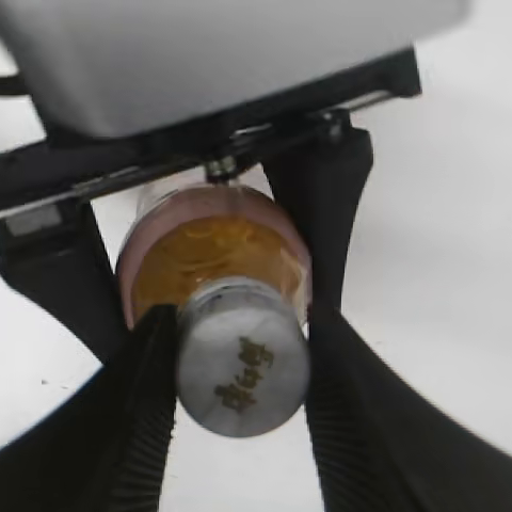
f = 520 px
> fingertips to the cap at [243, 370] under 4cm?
Yes.
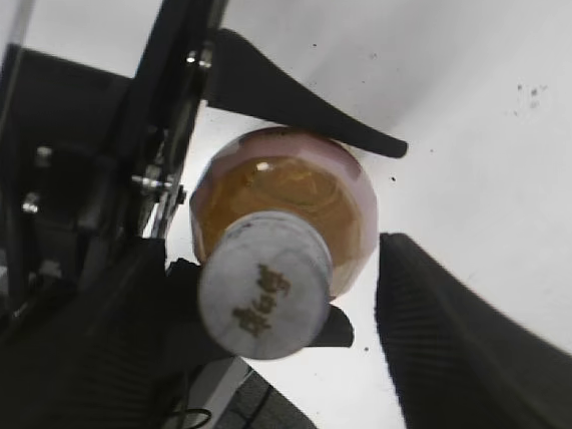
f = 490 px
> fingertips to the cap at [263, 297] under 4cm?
Yes.
